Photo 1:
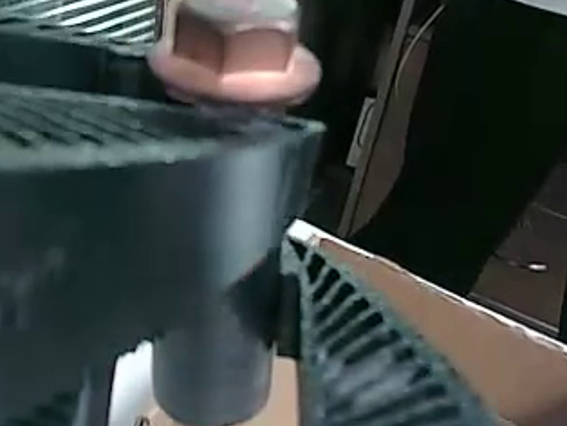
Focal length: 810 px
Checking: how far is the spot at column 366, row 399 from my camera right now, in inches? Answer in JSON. {"answer_in": 3.8}
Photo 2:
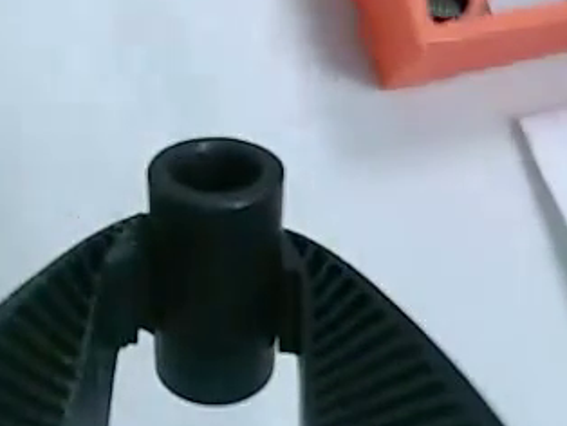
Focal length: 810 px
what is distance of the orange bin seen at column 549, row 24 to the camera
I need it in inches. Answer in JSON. {"answer_in": 9.1}
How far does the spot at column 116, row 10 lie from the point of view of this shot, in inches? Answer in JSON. {"answer_in": 10.6}
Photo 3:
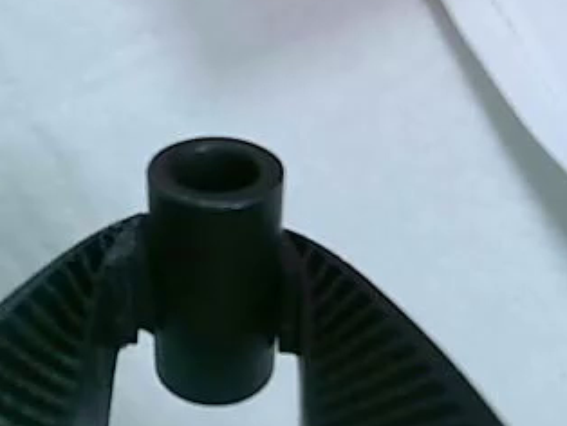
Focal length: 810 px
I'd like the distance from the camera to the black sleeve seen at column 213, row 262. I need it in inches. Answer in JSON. {"answer_in": 4.8}
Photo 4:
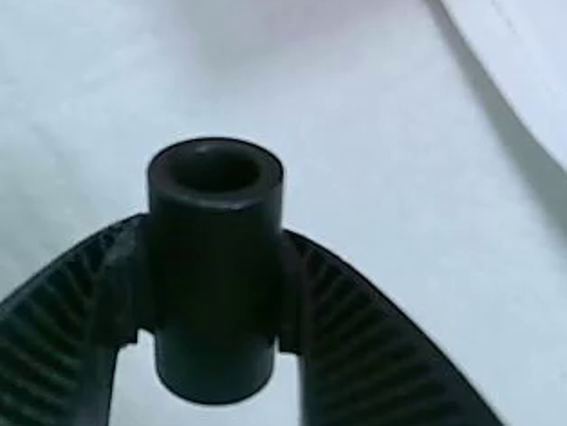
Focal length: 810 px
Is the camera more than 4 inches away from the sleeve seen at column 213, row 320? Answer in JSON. {"answer": true}
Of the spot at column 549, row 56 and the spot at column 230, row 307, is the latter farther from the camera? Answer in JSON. {"answer": false}
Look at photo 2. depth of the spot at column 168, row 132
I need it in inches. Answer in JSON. {"answer_in": 10.4}
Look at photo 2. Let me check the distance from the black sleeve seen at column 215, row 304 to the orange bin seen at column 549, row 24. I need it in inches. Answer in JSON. {"answer_in": 6.0}
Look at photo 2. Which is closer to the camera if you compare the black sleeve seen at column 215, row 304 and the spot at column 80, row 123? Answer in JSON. {"answer": "black sleeve seen at column 215, row 304"}
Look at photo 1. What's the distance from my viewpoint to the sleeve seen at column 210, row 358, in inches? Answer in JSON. {"answer_in": 5.1}
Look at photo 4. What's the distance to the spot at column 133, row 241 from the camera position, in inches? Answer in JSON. {"answer_in": 4.9}
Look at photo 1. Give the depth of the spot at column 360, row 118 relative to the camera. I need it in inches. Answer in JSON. {"answer_in": 69.2}
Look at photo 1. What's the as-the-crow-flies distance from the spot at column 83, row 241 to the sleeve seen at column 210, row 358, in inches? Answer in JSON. {"answer_in": 2.8}
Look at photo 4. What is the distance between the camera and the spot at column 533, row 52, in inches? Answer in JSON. {"answer_in": 7.5}
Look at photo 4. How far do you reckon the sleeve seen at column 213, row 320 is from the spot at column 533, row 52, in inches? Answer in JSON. {"answer_in": 4.3}
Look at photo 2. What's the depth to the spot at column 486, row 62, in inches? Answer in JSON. {"answer_in": 10.4}
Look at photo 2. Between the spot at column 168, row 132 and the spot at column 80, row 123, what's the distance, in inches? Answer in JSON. {"answer_in": 1.2}
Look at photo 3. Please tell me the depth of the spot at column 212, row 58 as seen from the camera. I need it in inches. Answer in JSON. {"answer_in": 7.5}
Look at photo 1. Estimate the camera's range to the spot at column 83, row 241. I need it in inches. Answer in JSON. {"answer_in": 2.4}
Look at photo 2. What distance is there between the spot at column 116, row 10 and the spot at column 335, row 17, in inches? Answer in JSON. {"answer_in": 2.9}
